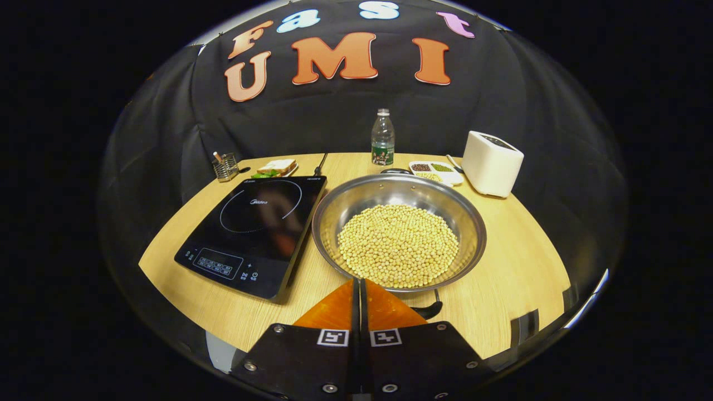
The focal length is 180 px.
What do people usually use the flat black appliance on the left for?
It is used for heating pots and pans to cook food.
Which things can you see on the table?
Induction cooktop, metal pan of beans, bottle, toaster, condiment tray, wire mesh holder
Work out which of the spot at column 460, row 98 and the smooth white plastic toaster located at column 492, row 163 is closer to the camera. Reply in plain English.
The smooth white plastic toaster located at column 492, row 163 is closest.
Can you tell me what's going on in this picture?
A gripper with orange fingers faces a wooden table set with cooking items, in front of a dark cloth with colourful letters on it.
